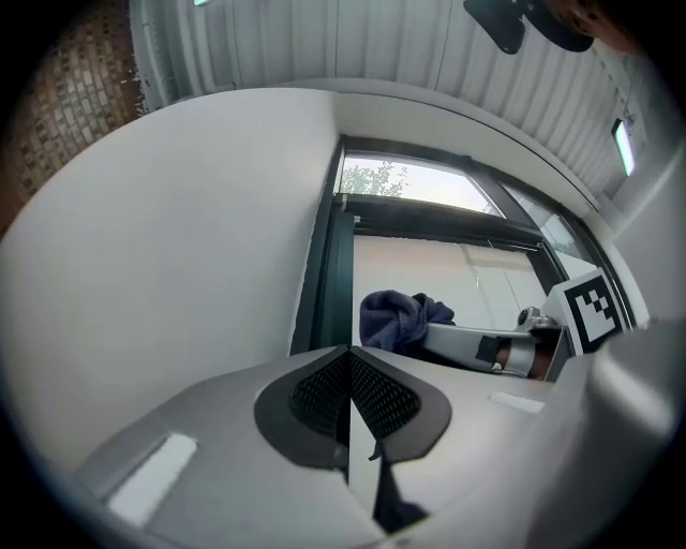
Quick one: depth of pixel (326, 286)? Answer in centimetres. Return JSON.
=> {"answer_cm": 30.9}
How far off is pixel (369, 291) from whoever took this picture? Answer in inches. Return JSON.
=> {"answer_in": 15.6}
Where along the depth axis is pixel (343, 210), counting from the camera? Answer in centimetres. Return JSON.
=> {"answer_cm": 43.2}
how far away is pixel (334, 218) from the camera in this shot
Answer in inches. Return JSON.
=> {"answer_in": 16.5}
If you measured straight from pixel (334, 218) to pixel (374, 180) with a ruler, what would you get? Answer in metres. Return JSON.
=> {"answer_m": 0.741}
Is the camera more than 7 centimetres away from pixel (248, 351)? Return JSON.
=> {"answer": true}
